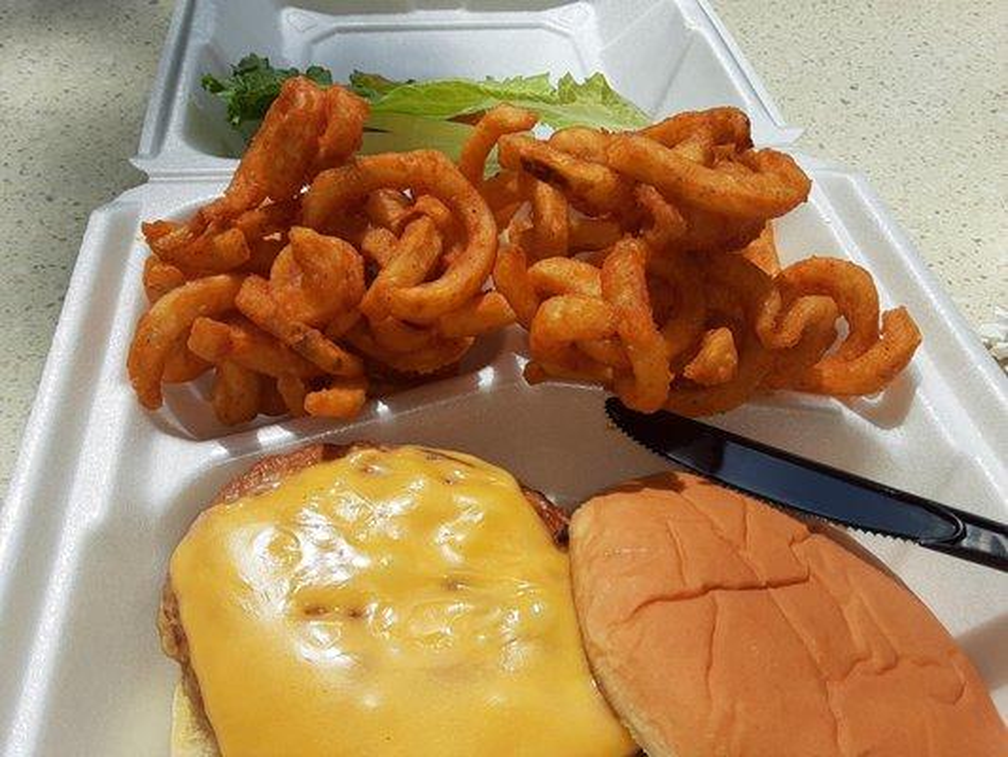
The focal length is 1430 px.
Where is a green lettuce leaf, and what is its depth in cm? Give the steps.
Position in the image: (430, 105)
Edge pixels: (203, 86), (645, 116)
Apparent size = √((645 − 203)² + (116 − 86)²) = 443 px
Real size ≈ 13.6 cm
Depth = focal length × real size / apparent size = 1430 × 13.6 / 443 = 43.9 cm
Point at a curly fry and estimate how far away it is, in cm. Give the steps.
Position in the image: (710, 182)
Edge pixels: (608, 158), (806, 197)
Apparent size = √((806 − 608)² + (197 − 158)²) = 202 px
Real size ≈ 4.6 cm
Depth = focal length × real size / apparent size = 1430 × 4.6 / 202 = 32.6 cm
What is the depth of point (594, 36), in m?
0.557
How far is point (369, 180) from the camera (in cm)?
34.0
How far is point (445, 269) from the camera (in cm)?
34.1
